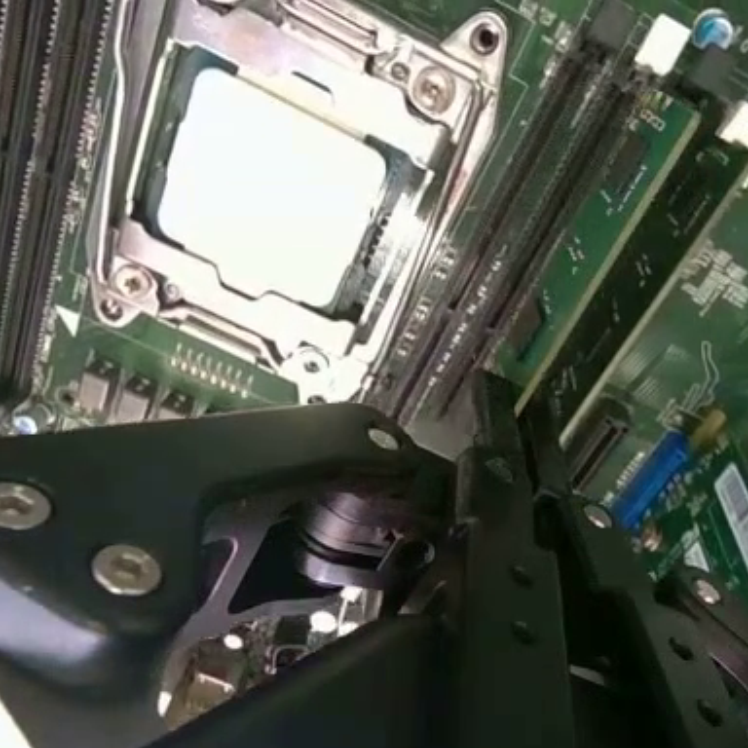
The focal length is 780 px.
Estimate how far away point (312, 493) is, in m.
0.11
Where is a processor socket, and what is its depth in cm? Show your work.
Position in the image: (312, 139)
Endpoints: (143, 123), (450, 223)
Span in pixels = sqrt((450 - 143)**2 + (223 - 123)**2) = 323 px
Actual span ~ 6.9 cm
Distance = focal length * actual span / span in pixels = 780 * 6.9 / 323 = 16.7 cm
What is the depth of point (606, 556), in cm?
12.1
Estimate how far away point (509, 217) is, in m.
0.17
